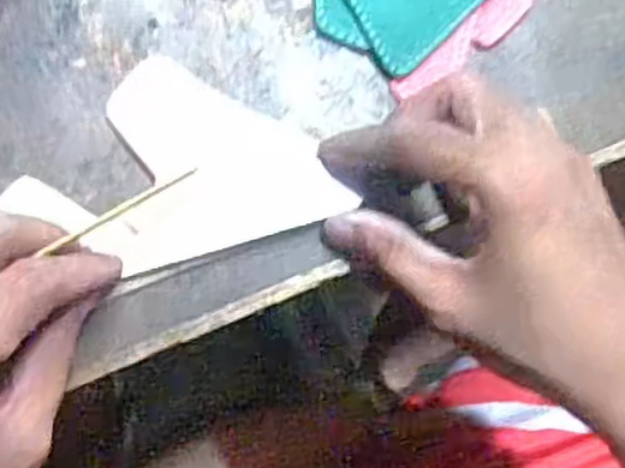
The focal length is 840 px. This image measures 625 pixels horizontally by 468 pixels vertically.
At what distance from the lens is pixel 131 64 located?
343 mm

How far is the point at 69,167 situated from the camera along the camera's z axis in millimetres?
336

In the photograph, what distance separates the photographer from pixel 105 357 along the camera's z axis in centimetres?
32.9

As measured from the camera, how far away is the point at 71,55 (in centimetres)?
34.0

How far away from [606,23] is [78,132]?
23.3cm

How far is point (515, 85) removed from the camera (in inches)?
14.18

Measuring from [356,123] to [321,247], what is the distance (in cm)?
5.5

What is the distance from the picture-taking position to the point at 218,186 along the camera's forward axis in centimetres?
33.9

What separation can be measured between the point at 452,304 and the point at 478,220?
1.26 inches

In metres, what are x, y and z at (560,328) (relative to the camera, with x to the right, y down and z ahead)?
(0.086, 0.032, 0.292)

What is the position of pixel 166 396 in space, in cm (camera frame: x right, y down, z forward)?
(-10.2, 11.3, 58.5)

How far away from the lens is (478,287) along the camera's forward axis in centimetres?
29.9

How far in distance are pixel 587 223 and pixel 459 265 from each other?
1.83 inches

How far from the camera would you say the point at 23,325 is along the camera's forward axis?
0.893 feet

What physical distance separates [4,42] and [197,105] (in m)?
0.083

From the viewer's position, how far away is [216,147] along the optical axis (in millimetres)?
342

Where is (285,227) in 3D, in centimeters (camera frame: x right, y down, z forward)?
(-1.1, -0.3, 33.8)
